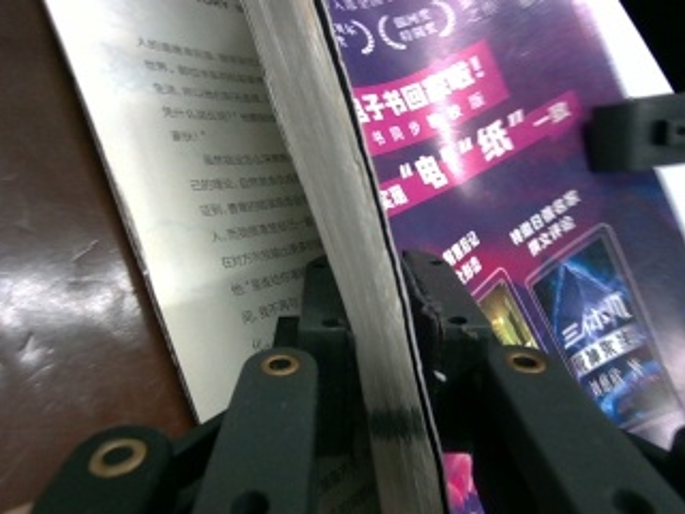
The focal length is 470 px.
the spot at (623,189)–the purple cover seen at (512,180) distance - 2 in.
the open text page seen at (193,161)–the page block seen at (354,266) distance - 2 in.
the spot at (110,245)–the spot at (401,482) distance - 3 in.
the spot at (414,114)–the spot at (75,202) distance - 4 in.
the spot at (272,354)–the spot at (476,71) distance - 6 in.
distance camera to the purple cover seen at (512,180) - 7 in.
